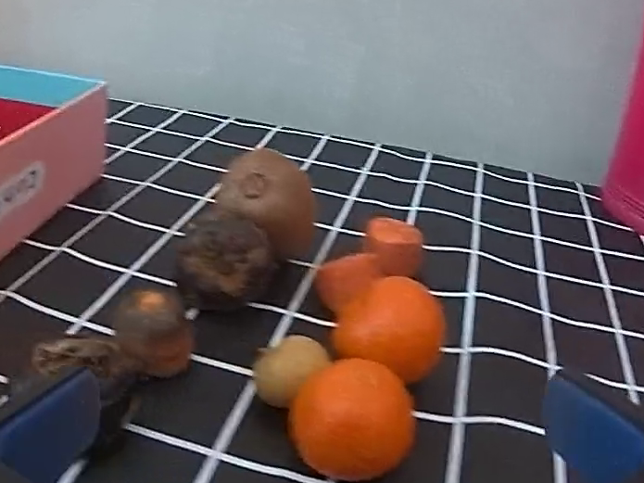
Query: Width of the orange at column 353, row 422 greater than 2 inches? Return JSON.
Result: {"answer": false}
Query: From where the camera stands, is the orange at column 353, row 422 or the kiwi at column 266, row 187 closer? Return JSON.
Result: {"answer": "orange"}
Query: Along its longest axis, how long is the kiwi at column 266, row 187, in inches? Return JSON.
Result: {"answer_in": 2.0}
